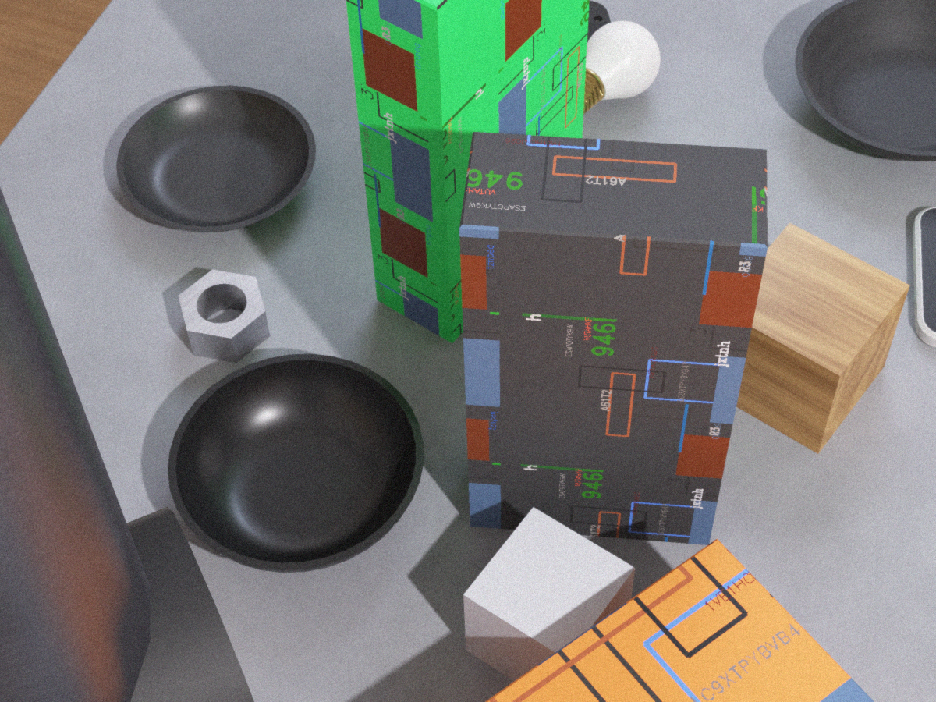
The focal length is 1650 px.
required jaw opening for the bowl seen at (296, 462): 3.7 in
length of the cube seen at (540, 595): 2.3 in
the cube seen at (540, 595) width estimate: 1.6 in
measured depth of the cube seen at (540, 595): 21.9 in
